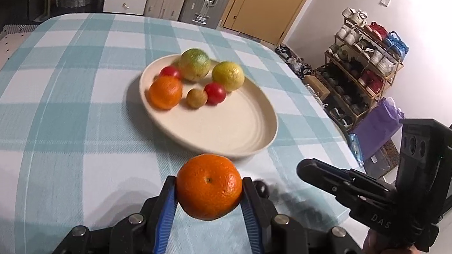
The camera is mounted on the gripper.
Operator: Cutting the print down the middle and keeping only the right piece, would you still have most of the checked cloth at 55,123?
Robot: No
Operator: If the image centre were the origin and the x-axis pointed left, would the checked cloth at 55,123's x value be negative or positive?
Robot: Positive
